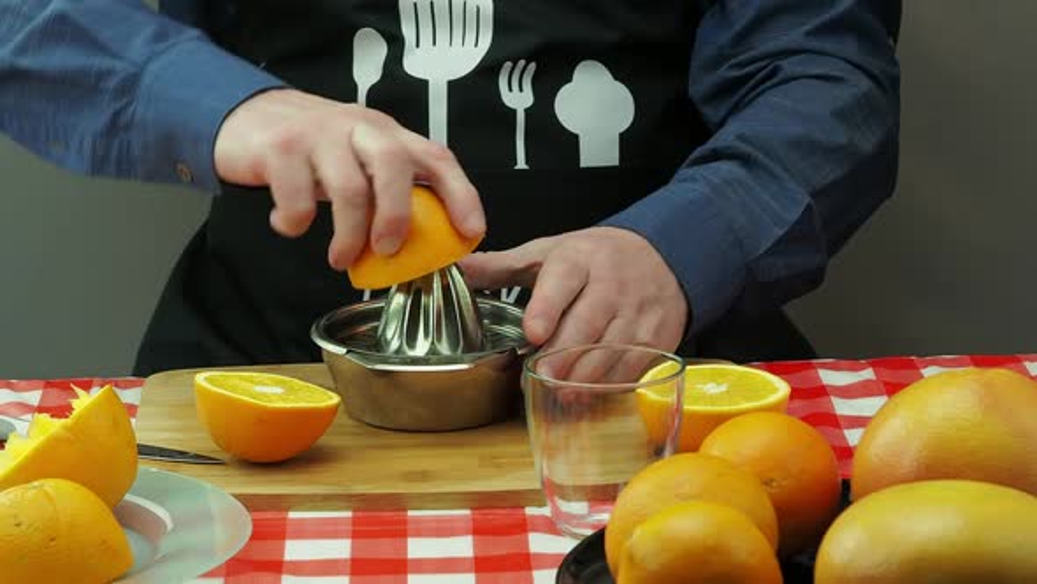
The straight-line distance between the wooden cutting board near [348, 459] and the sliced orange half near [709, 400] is 21 cm.
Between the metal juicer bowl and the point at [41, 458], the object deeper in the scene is the metal juicer bowl.
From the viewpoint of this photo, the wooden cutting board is 149 cm away.
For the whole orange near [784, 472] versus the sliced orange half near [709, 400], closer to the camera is the whole orange.
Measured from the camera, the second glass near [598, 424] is 132 cm away.
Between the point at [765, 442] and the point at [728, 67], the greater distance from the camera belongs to the point at [728, 67].
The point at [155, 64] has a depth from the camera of 166 cm.
